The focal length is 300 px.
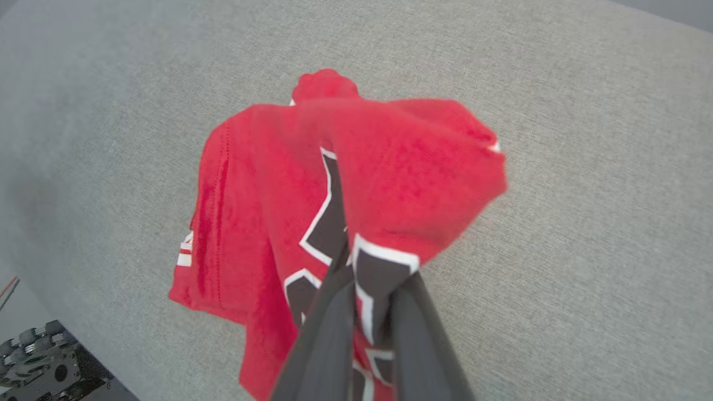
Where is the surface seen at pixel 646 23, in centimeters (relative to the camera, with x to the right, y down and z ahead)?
(25.6, -15.7, 24.4)

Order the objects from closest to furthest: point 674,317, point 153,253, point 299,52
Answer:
point 674,317
point 153,253
point 299,52

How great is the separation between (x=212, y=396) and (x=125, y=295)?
111mm

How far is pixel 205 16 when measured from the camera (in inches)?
11.80

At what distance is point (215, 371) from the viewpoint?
0.214 meters

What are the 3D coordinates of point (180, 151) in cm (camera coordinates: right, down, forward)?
(-15.2, -4.3, 25.7)

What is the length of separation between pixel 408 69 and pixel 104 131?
0.954ft

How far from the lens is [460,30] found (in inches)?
10.00

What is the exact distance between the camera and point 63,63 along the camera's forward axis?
32.3cm

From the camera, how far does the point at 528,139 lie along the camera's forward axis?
21.4 cm

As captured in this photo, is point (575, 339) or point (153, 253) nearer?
point (575, 339)

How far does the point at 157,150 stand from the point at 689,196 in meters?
0.413

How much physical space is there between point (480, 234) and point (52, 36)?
52.9 cm

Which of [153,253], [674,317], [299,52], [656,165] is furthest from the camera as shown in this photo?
[299,52]

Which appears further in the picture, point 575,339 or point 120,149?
point 120,149

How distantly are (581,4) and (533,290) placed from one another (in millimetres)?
266

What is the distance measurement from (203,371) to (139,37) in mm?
334

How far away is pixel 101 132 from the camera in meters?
0.282

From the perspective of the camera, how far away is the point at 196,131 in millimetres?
259

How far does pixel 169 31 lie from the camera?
301 millimetres

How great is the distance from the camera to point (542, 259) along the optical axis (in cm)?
19.0

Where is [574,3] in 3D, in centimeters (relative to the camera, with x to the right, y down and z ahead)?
(20.1, -18.2, 26.1)

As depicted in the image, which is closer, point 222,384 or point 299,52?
point 222,384
